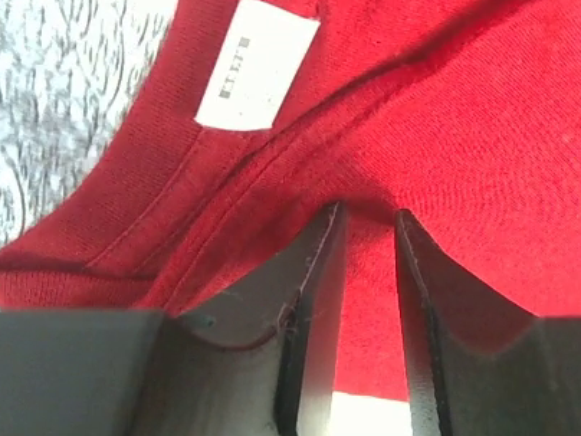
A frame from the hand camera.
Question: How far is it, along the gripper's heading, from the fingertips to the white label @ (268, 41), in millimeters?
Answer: 10

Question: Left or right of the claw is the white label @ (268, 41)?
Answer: left

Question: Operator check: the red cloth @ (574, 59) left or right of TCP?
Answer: right

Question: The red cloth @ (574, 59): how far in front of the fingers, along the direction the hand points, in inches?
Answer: 1

